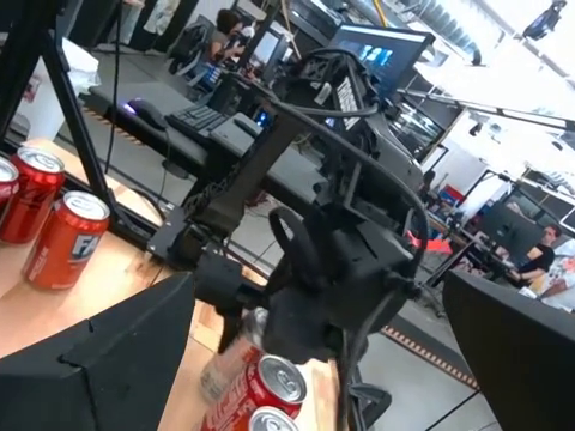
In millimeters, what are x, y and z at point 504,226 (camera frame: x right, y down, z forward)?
(2446, 127, 4326)

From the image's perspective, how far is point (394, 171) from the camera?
338 millimetres

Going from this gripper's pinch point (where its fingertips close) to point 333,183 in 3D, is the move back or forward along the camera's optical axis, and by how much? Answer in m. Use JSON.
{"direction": "forward", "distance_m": 0.230}

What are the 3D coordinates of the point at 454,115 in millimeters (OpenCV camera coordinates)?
(2134, -1277, 4925)

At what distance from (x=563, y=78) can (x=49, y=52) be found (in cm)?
499.0

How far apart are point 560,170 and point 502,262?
1562 millimetres

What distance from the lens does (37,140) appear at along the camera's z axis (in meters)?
0.750

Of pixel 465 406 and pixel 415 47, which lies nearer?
pixel 415 47

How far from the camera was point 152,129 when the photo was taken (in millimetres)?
1054

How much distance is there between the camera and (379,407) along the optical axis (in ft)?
2.295

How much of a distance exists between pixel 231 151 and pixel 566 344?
108.8 centimetres

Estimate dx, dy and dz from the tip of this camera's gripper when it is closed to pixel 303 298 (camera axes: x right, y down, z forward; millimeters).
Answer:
(4, 53, 226)

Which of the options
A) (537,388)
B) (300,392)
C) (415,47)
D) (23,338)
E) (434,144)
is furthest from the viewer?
(434,144)

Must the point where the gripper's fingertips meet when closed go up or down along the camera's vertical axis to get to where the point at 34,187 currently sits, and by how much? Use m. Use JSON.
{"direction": "up", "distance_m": 0.054}

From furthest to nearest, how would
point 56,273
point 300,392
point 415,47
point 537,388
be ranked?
point 415,47
point 56,273
point 300,392
point 537,388

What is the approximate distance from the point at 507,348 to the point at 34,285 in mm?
543

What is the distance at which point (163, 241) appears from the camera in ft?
2.305

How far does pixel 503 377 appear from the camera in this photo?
0.081 meters

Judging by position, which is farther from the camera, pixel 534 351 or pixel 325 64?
pixel 325 64

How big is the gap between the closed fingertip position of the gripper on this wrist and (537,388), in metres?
0.054

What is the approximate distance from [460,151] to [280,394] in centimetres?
530.2

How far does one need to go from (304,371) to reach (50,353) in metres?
0.676

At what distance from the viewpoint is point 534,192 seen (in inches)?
189.78

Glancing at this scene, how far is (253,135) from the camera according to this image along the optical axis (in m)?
1.360

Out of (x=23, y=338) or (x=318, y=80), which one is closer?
(x=23, y=338)

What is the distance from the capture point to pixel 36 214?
1.646 feet

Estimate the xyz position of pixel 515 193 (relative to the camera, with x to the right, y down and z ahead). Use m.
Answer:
(2.893, -0.282, 4.874)
